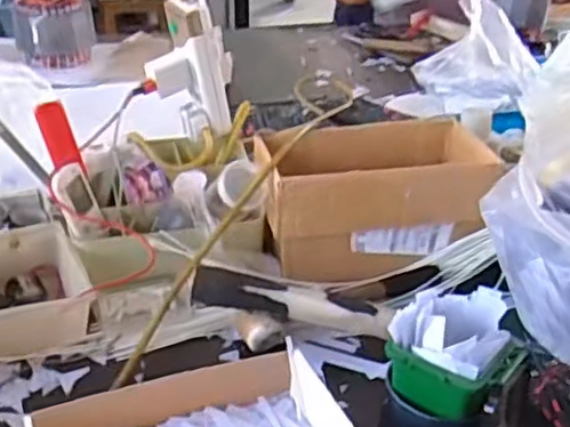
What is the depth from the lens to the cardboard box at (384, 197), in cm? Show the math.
Edge pixels: (266, 193), (505, 172)
Physical size parallel to the image plane ~ 30.2 cm
Size in the image = sqrt((505 - 266)**2 + (193 - 172)**2) = 240 px
Focal length ~ 740 px
Depth = focal length * physical size / size in the image = 740 * 30.2 / 240 = 93.1 cm
